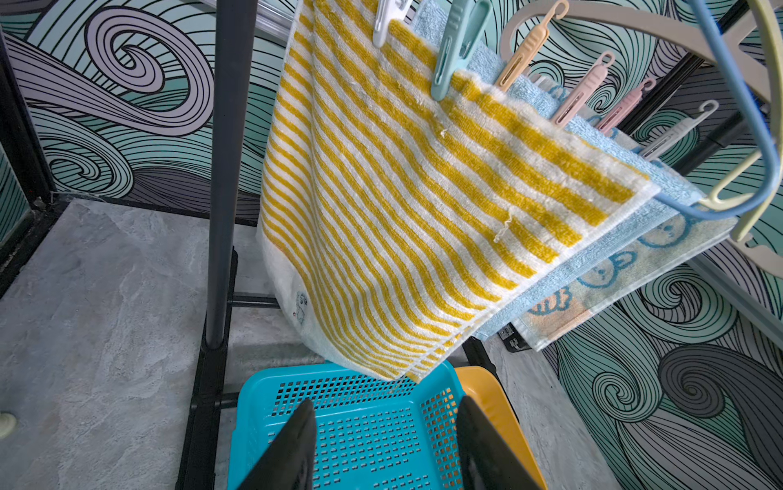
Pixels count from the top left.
the towel located at x=428, y=203 up/down from approach axis (gripper frame) ... up by 2 cm
fingers to the towel located at x=428, y=203 forward along the gripper's pointing direction ... 14 cm
gripper lateral delta to the towel located at x=428, y=203 ... right by 3 cm
